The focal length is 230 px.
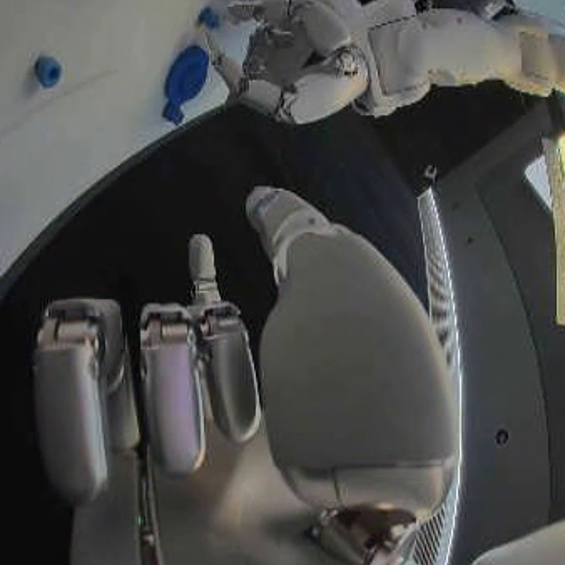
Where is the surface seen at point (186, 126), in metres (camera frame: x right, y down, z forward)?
(-0.148, -0.198, 0.300)

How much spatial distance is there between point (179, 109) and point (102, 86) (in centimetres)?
11.6

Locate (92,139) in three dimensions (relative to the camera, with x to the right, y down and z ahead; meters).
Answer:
(-0.167, -0.104, 0.140)

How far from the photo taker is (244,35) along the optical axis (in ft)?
0.773

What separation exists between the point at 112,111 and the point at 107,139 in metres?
0.028

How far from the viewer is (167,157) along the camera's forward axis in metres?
0.278

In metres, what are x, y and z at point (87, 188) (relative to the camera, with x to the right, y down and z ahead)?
(-0.202, -0.080, 0.172)

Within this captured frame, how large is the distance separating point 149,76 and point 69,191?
0.386ft

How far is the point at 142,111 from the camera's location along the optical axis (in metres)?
0.181

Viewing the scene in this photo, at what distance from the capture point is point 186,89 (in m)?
0.203

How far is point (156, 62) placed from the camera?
0.150 metres

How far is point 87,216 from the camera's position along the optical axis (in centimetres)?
18.7

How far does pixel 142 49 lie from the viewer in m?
0.124

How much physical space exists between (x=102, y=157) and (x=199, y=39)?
0.144 m

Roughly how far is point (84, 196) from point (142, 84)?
113 millimetres

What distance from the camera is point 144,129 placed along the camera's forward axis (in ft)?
0.675

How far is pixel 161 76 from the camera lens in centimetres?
16.9
